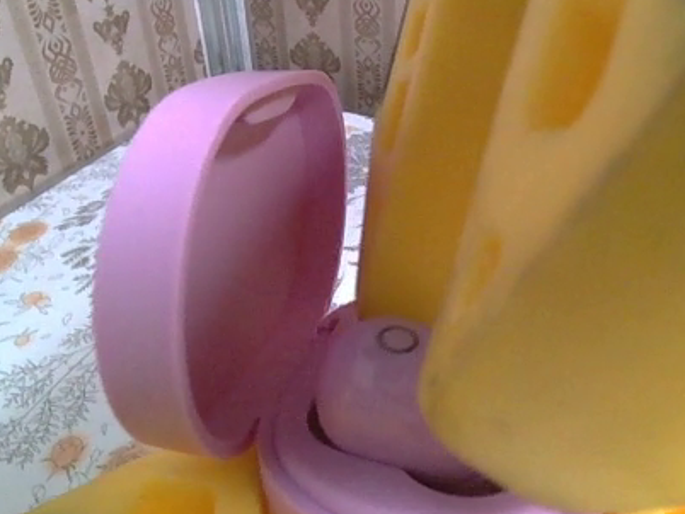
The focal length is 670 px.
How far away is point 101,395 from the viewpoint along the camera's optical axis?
0.430 m

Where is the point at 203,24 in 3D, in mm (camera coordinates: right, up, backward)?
(-164, 277, -791)

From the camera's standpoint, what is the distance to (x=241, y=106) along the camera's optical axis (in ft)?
0.211

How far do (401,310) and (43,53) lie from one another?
0.643 meters

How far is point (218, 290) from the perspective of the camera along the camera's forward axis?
8.3 cm

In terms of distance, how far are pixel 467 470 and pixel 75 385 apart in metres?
0.418

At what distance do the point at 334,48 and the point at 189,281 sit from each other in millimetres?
727

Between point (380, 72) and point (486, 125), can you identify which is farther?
point (380, 72)

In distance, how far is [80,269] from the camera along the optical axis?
52.9 cm

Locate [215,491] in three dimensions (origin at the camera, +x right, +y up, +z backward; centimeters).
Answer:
(-1.2, -2.3, -6.9)

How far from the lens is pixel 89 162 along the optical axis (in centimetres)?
69.2

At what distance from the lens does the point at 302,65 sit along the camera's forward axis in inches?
31.45

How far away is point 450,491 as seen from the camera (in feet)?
0.210

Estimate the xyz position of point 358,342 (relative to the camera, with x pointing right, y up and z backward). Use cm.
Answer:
(0.2, -0.9, -7.2)

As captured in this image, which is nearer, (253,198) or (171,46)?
(253,198)

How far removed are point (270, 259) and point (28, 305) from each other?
458 millimetres

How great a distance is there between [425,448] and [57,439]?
0.393 meters

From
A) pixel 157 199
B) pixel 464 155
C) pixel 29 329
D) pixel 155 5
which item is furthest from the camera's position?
pixel 155 5

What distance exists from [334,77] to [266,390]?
74.1 cm

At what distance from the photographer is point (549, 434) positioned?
1.68 inches

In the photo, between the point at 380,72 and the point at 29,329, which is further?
the point at 380,72

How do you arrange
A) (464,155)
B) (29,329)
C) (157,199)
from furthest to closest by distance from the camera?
(29,329)
(464,155)
(157,199)

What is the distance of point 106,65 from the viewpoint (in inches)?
27.22
